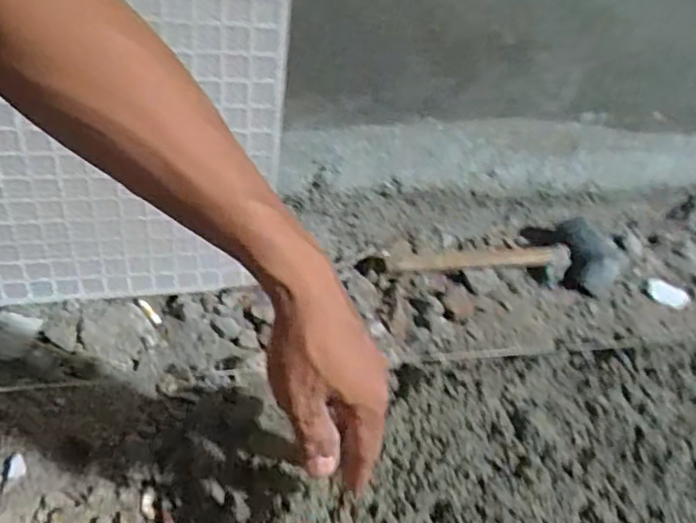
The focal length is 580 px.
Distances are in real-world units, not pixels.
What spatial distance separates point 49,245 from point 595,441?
54.7 centimetres

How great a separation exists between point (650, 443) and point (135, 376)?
490 mm

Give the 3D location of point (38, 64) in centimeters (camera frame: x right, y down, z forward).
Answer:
(-13.9, -8.9, 26.2)

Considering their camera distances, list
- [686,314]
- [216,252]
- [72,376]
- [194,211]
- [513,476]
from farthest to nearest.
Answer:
[686,314], [216,252], [72,376], [513,476], [194,211]

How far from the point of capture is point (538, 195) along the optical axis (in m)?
0.761

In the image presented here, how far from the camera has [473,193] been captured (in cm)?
73.2

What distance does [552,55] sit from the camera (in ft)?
1.990

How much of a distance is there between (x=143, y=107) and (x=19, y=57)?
0.180 ft

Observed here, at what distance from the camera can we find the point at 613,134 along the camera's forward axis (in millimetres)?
688

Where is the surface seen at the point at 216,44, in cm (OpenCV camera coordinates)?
(-11.1, -18.3, 49.1)

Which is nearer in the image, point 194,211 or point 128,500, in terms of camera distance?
point 194,211

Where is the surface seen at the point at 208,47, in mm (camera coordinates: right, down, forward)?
(-118, -181, 492)

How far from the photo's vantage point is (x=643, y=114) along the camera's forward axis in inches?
26.53

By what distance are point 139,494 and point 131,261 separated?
0.234m

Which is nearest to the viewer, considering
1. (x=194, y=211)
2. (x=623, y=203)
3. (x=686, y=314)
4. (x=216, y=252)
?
(x=194, y=211)

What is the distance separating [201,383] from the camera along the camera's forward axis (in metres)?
0.573

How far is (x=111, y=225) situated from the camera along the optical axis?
1.890 feet

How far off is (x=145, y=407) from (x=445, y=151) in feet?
1.378

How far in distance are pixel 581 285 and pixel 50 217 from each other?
1.969 ft

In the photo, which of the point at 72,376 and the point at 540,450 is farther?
the point at 72,376

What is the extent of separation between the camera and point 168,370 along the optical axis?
0.587 meters

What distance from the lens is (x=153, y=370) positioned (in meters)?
0.587

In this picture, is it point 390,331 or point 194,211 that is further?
point 390,331
